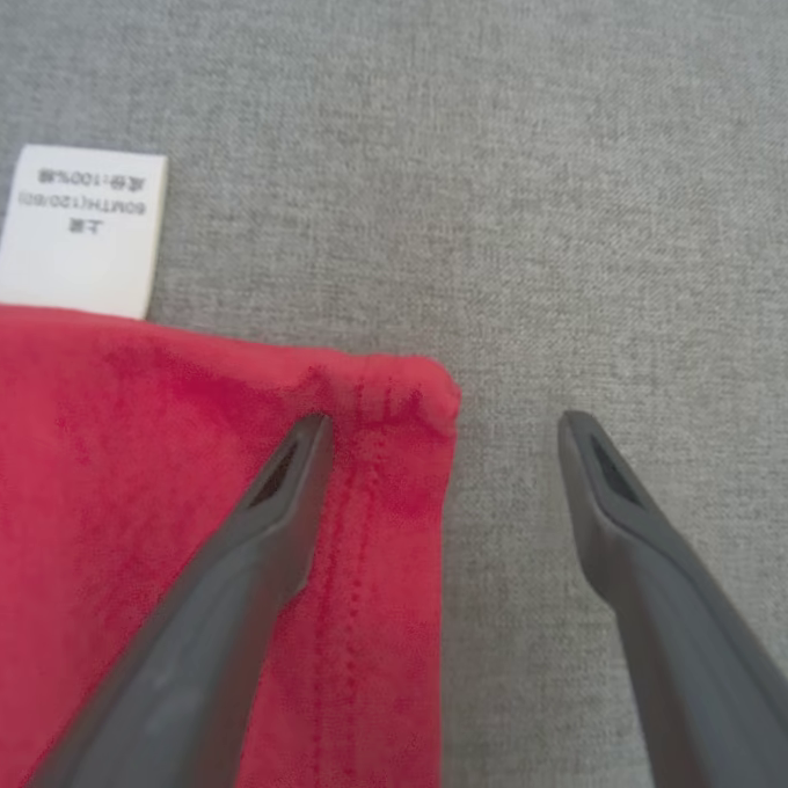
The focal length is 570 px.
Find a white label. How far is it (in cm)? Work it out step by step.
Location: (78, 245)
Edges: (5, 220), (158, 238)
Apparent size = sqrt((158 - 5)**2 + (238 - 220)**2) = 154 px
True size ~ 2.7 cm
Distance = focal length * true size / apparent size = 570 * 2.7 / 154 = 10.0 cm
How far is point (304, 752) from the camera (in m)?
0.103
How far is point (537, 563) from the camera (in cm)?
10.8
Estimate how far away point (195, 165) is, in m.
0.107
